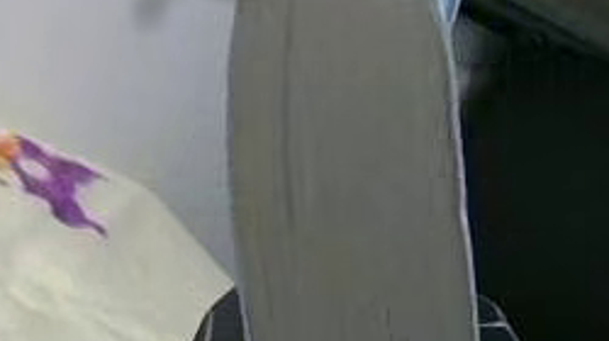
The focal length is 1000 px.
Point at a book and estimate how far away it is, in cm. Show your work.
Position in the image: (347, 142)
Edge pixels: (249, 340), (476, 336)
Apparent size = sqrt((476 - 249)^2 + (340 - 336)^2) = 227 px
Physical size ≈ 1.6 cm
Distance = focal length * physical size / apparent size = 1000 * 1.6 / 227 = 7.0 cm
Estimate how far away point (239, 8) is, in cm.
7.2
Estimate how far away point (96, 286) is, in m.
0.761
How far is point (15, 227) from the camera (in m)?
0.776
